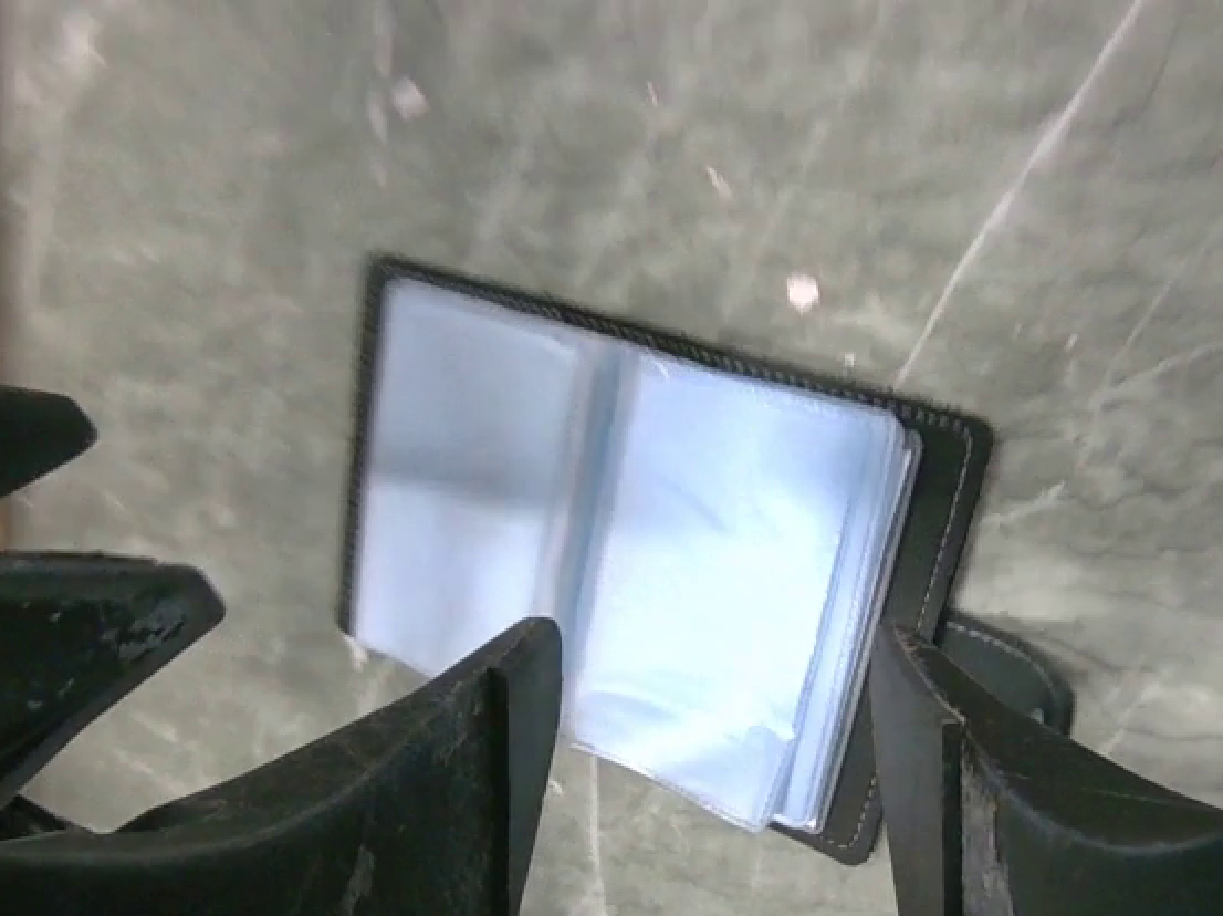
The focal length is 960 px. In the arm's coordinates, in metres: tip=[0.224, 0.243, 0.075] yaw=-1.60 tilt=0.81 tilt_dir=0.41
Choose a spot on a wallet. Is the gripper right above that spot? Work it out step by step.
Wallet: pixel (640, 485)
Going straight down, the gripper lands at: (839, 574)
Gap right in the picture ≈ -0.047 m
Gap up in the picture ≈ 0.017 m
Picture right, in the arm's axes = (cos(yaw), sin(yaw)) = (cos(-1.60), sin(-1.60)) = (-0.029, -1.000)
Picture up, in the arm's axes = (-sin(yaw), cos(yaw)) = (1.000, -0.029)
Move = gap right × picture right + gap up × picture up = -0.047 × (-0.029, -1.000) + 0.017 × (1.000, -0.029) = (0.018, 0.047) m
New position = tip + move = (0.224, 0.243) + (0.018, 0.047) = (0.242, 0.290) m
Distance to move = √(0.018² + 0.047²) = 0.050 m
Lined up (within 0.02 m)? 0.050 ≥ 0.02, so no
